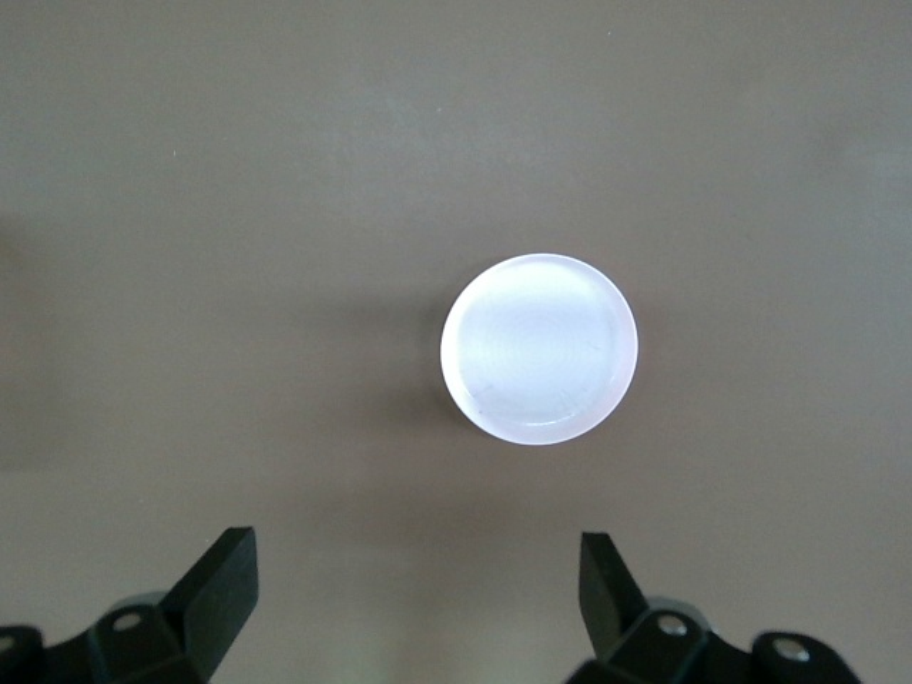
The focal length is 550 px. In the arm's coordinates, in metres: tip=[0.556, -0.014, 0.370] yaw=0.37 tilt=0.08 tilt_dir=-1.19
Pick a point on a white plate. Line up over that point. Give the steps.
White plate: at (539, 331)
Going straight down, the gripper lands at: (443, 333)
Error right in the image: about 0.090 m
Error up in the image: about -0.002 m
Image right, in the arm's axes = (cos(yaw), sin(yaw)) = (cos(0.37), sin(0.37)) = (0.932, 0.362)
Image up, in the arm's axes = (-sin(yaw), cos(yaw)) = (-0.362, 0.932)
Move = error right * image right + error up * image up = 0.090 * (0.932, 0.362) + (-0.002) * (-0.362, 0.932) = (0.085, 0.031) m
Target = tip + move = (0.556, -0.014) + (0.085, 0.031) = (0.641, 0.017) m
Distance to move = sqrt(0.085^2 + 0.031^2) = 0.090 m
Lined up already (within 0.02 m)? 0.090 >= 0.02, so no
